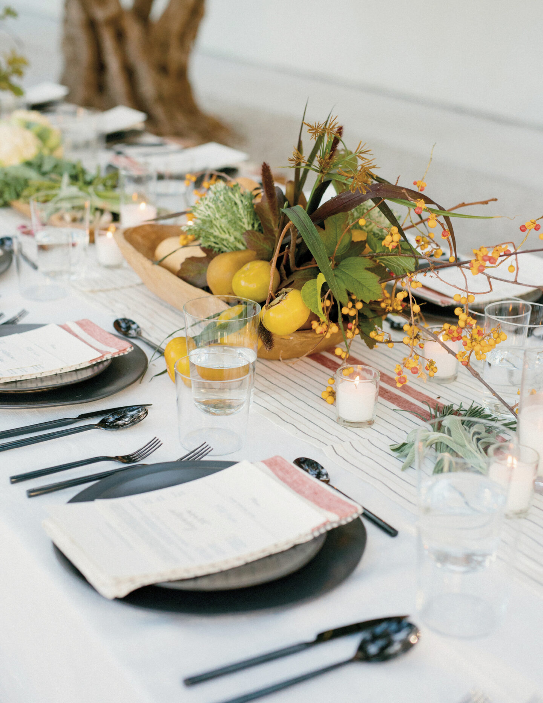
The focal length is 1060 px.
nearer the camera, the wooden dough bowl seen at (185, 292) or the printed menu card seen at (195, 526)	printed menu card
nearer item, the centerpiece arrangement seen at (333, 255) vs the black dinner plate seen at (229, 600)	black dinner plate
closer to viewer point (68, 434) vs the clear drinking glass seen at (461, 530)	clear drinking glass seen at (461, 530)
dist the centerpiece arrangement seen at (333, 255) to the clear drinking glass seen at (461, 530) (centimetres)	49.4
